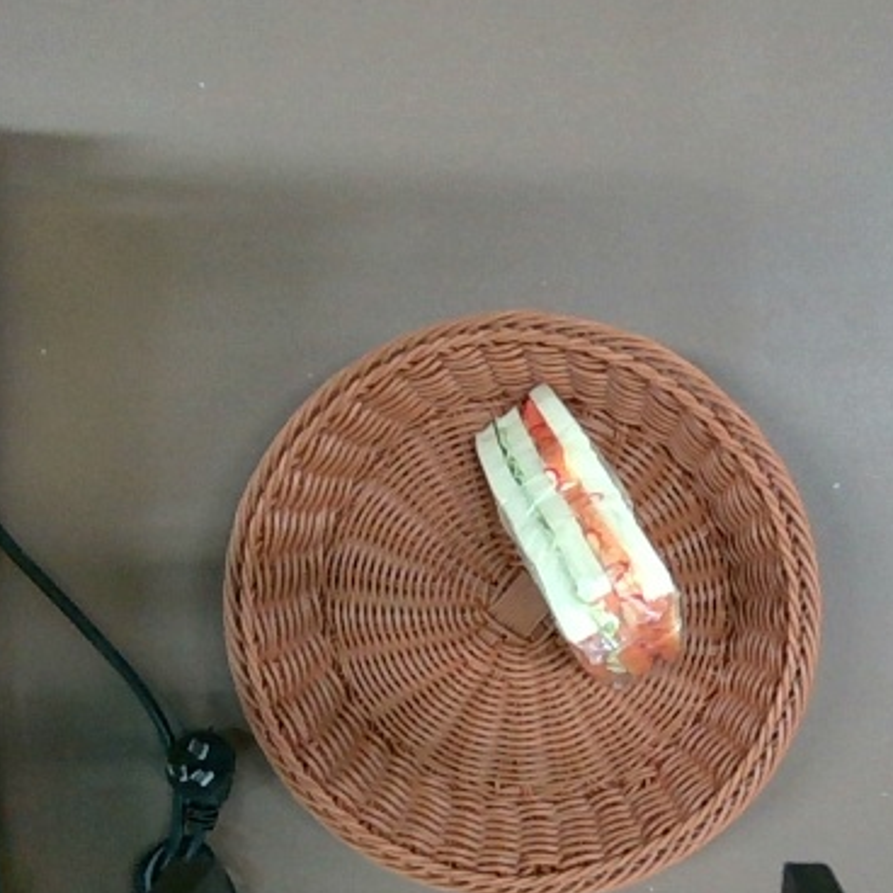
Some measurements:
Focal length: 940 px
Operator: Suppose two copies of the sandwich slid sideways at the same speed in opposite directions. Which way, left or right, is the one that exits the photo first going?
Robot: right
Operator: If this photo were flipped left-to-right, on which side would the sandwich appear, left or right?
Robot: left
